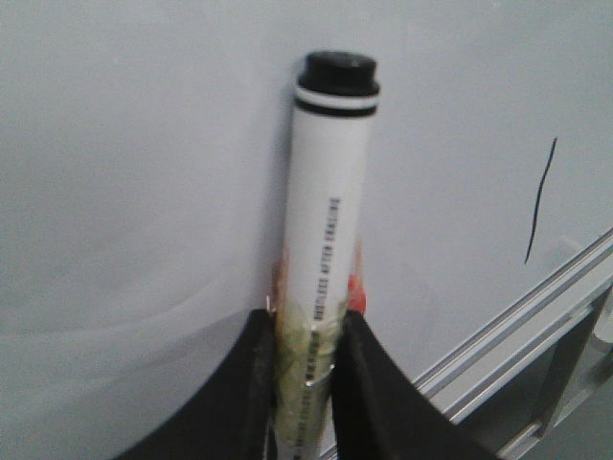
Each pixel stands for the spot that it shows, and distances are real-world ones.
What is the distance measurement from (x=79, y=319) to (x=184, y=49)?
56 millimetres

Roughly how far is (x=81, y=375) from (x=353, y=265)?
0.069m

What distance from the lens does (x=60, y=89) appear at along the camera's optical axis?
67 mm

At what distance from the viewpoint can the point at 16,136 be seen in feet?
0.223

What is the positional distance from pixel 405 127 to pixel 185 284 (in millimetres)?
61

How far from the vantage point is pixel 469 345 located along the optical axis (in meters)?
0.223

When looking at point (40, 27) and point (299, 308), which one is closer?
point (40, 27)

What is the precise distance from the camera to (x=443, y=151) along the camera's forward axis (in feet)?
0.407

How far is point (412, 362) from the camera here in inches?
7.53

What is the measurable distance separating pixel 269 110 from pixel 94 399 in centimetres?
7.4

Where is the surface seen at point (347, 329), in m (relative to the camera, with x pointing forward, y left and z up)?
(0.102, -0.009, -0.025)

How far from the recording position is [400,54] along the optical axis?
0.098 meters

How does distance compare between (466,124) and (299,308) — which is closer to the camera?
(299,308)

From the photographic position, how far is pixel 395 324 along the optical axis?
162mm

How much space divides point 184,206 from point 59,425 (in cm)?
5.9

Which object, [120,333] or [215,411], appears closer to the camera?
[215,411]

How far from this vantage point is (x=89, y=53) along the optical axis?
6.7cm

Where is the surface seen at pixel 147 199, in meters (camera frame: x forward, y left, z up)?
(0.083, 0.028, 0.002)

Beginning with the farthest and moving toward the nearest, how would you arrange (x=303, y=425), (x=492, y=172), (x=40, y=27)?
(x=492, y=172) > (x=303, y=425) > (x=40, y=27)

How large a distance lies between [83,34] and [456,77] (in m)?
0.081

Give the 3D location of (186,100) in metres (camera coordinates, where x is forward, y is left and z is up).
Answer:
(0.078, 0.020, 0.018)

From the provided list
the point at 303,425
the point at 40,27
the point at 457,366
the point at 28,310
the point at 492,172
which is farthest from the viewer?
the point at 457,366

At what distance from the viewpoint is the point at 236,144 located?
9.0cm
